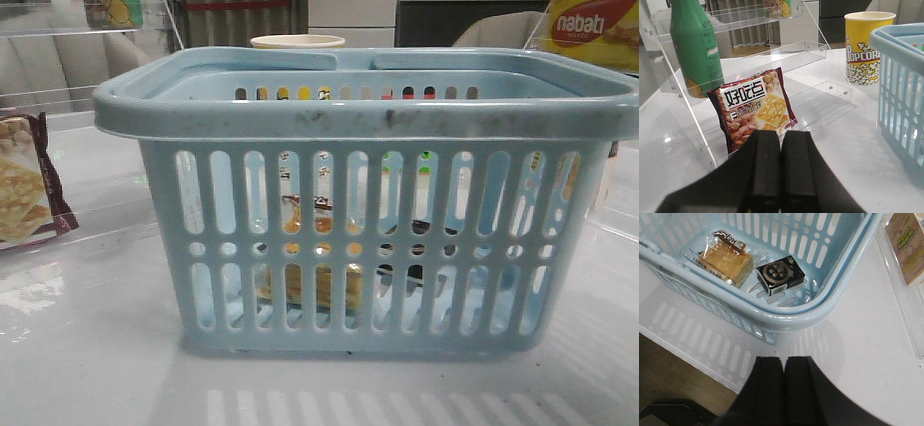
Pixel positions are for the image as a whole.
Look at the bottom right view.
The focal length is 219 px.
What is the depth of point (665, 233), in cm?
36.3
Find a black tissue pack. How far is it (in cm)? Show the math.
Pixel: (780, 275)
Edge pixels: (761, 282), (800, 268)
Span in pixels = sqrt((800 - 761)^2 + (282 - 268)^2) = 41 px
Physical span ≈ 7.8 cm
Depth = focal length * physical span / span in pixels = 219 * 7.8 / 41 = 41.7 cm
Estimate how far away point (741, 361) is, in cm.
35.4
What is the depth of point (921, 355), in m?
0.376
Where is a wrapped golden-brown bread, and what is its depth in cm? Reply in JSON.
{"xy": [725, 259], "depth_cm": 37.6}
